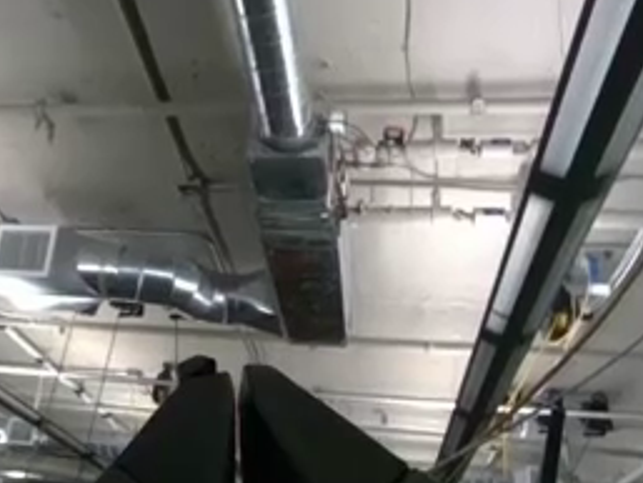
<question>Please identify which of the spot at (426, 126) and the spot at (186, 208) is nearest the camera.</question>
<answer>The spot at (426, 126)</answer>
<question>Say the depth of the spot at (56, 409). Report lengths in centimetres.</question>
<answer>491 centimeters</answer>
<question>How much distance separates the camera from the spot at (126, 91)? Report lengths in centimetres.</question>
<answer>272 centimeters</answer>
<question>Let me know whether the spot at (98, 396) is farther from the camera than 900 centimeters.</question>
<answer>No</answer>
<question>camera to the spot at (196, 246) distance pls
Report lengths in centimetres.</question>
<answer>361 centimeters</answer>
